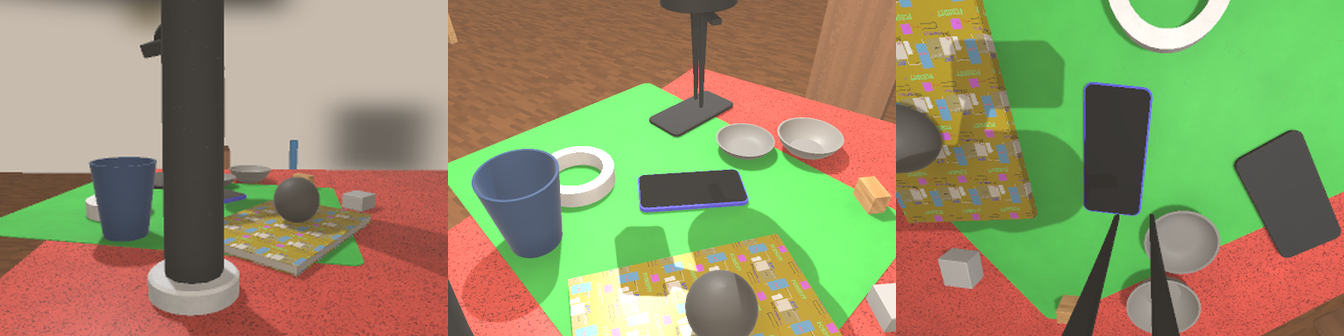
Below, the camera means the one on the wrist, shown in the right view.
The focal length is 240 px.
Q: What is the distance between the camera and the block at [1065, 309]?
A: about 326 mm
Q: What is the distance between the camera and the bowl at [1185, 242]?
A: about 291 mm
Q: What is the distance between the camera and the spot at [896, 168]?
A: about 241 mm
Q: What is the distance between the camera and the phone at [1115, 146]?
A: about 263 mm
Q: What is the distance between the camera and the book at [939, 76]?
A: about 266 mm
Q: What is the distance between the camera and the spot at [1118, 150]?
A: about 264 mm
